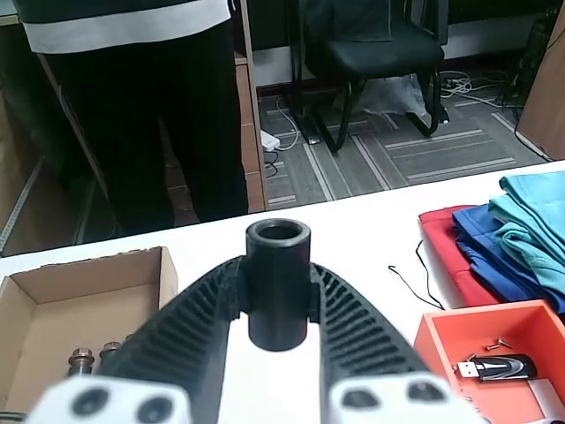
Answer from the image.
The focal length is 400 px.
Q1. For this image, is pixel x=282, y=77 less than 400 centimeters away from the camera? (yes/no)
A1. yes

